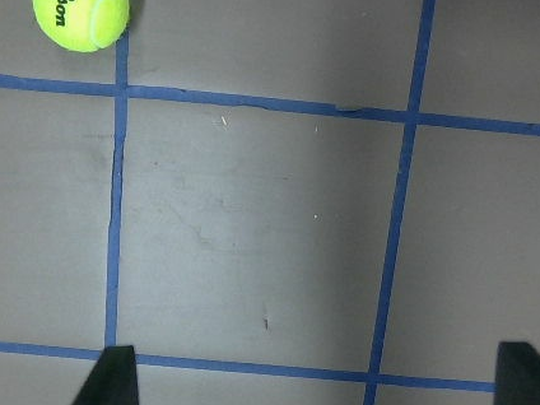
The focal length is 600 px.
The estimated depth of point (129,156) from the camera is 503 mm.
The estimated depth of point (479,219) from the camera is 516 mm.
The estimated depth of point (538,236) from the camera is 519 mm.
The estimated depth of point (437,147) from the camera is 502 mm.
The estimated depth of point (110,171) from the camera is 506 mm.
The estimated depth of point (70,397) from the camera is 553 mm.
